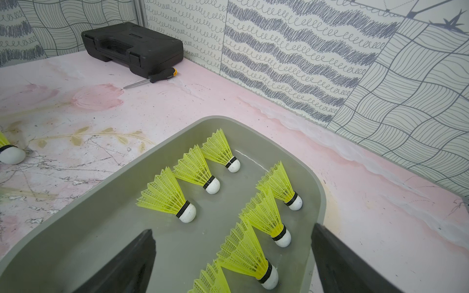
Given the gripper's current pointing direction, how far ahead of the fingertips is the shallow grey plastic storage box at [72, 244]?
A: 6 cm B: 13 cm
A: 6 cm

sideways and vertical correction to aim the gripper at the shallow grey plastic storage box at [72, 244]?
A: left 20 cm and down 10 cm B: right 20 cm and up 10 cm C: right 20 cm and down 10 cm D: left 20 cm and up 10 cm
A: left 20 cm and down 10 cm

